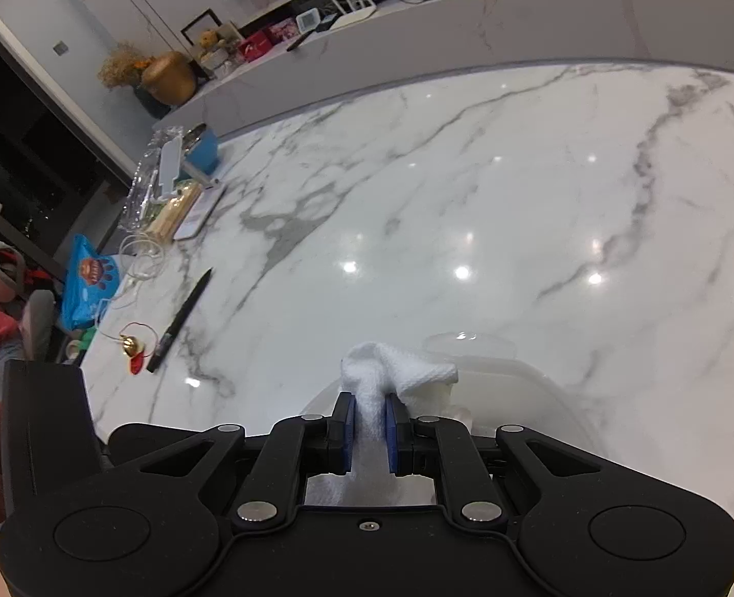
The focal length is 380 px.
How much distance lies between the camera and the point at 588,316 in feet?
0.681

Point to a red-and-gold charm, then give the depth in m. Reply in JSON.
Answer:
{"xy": [135, 350], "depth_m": 0.409}

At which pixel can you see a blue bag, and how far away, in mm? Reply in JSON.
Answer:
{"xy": [89, 283], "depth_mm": 571}

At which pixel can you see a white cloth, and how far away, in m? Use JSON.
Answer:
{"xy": [398, 375], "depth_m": 0.131}

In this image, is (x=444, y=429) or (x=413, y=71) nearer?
(x=444, y=429)

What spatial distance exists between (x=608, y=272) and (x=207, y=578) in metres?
0.258

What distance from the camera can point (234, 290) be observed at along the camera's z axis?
38.2cm

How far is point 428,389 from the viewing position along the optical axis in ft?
0.432

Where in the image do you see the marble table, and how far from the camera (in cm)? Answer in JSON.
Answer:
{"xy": [475, 196], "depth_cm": 30.1}

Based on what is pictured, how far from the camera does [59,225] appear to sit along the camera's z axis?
7.376ft

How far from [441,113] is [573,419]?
346 mm

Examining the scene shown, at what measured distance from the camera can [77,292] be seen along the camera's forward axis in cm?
57.5

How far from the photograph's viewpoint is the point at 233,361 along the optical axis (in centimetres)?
32.6

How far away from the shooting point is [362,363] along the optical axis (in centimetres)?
14.0

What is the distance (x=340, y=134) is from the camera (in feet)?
1.515

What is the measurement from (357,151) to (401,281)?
0.208 metres

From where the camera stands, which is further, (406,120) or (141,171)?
(141,171)

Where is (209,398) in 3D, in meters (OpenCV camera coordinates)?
(-0.143, 0.090, 0.317)

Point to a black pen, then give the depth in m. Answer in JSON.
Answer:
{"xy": [181, 319], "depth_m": 0.396}

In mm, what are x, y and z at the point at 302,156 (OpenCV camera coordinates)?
(-85, -186, 473)

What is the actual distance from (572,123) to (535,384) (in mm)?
254

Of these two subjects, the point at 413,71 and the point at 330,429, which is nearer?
the point at 330,429
